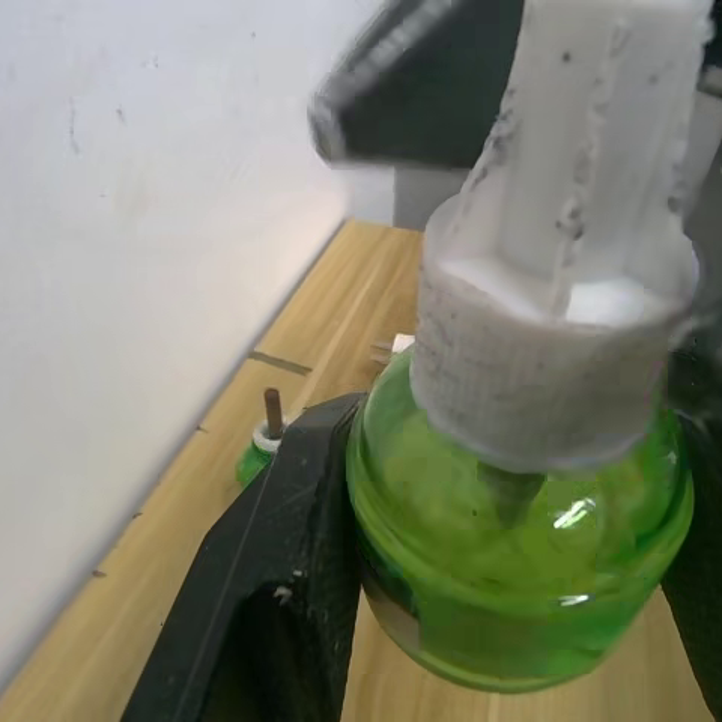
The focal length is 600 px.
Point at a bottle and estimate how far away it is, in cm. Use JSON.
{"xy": [519, 527], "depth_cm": 6.0}
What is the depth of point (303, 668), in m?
0.06
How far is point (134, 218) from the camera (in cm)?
27.4
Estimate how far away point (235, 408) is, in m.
0.37
